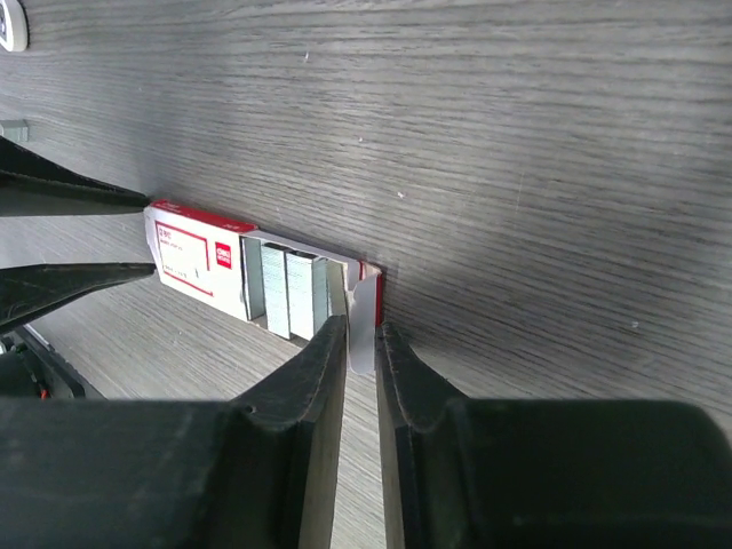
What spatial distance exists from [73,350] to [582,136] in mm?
434

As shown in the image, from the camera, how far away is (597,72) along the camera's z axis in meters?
0.09

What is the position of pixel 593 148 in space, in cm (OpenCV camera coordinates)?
(5.0, -2.8, 9.8)

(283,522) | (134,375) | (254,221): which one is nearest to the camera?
(283,522)

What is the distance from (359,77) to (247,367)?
144mm

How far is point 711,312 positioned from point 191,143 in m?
0.19

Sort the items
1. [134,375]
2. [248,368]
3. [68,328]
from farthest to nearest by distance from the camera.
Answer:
[68,328] → [134,375] → [248,368]

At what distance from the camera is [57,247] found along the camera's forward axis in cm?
33.5

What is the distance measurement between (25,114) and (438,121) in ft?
1.02

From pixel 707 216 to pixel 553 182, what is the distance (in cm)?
3.1

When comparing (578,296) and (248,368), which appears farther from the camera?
(248,368)

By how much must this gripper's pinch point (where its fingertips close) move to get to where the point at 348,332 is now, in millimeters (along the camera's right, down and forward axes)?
(-4, 2, 5)

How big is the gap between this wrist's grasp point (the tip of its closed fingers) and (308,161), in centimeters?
5.9

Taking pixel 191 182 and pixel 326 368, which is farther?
pixel 191 182

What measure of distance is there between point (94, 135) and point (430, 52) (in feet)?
0.69

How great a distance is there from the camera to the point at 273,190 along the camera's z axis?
166 mm

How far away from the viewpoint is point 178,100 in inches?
7.33

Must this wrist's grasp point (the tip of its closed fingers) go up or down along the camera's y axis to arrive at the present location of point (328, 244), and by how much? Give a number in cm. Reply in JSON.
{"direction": "up", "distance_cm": 2.8}

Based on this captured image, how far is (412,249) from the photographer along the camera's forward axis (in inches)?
5.36

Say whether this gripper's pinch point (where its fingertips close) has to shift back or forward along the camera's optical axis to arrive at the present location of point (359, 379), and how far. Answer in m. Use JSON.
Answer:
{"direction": "forward", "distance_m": 0.020}

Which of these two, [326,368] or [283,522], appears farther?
[326,368]

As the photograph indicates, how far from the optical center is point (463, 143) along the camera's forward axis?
11.6 cm

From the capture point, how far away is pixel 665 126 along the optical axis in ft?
0.29

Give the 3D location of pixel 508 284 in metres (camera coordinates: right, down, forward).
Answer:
(0.038, 0.003, 0.120)

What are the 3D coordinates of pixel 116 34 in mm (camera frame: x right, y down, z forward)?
(-114, -108, 201)

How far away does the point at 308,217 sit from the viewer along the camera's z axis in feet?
0.52

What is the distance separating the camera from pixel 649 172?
0.306 feet
